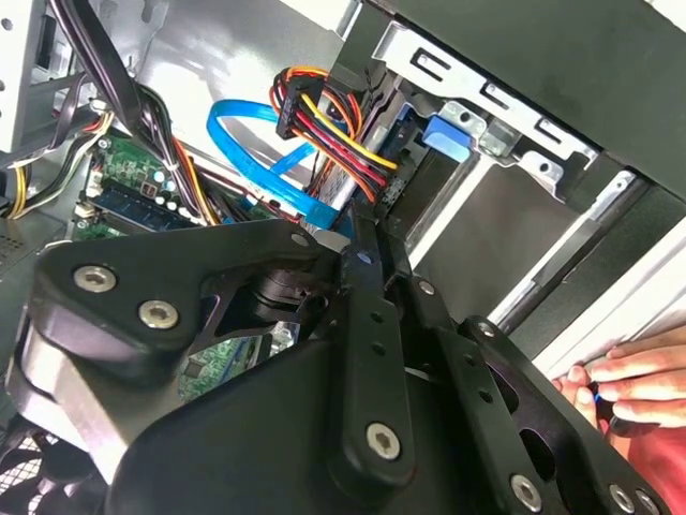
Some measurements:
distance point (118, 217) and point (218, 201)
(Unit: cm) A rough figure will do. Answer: It's about 9 cm.
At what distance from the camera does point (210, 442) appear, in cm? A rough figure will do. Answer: Around 6 cm.
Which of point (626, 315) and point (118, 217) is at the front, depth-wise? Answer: Looks like point (118, 217).
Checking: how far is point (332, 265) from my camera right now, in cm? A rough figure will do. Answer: Close to 12 cm.
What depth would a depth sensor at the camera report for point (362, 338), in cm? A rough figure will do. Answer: About 9 cm.
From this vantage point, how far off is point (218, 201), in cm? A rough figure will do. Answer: 26 cm from the camera.
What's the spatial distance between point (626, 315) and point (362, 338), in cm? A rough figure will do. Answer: ~40 cm
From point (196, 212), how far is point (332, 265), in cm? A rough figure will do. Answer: Best guess: 18 cm.
